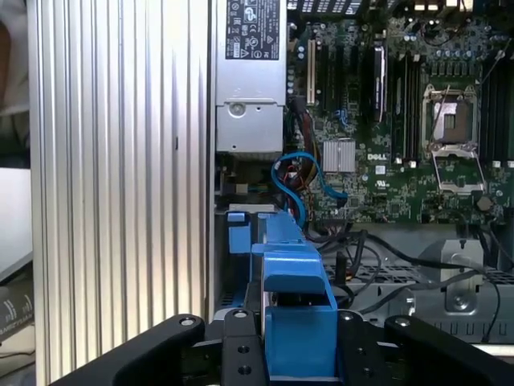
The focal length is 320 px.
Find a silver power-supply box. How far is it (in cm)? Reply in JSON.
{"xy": [252, 26], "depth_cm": 29.5}
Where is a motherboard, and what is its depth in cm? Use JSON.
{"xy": [407, 92], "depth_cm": 42.7}
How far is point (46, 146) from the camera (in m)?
0.466
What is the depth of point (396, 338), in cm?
11.1
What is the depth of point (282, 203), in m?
0.397
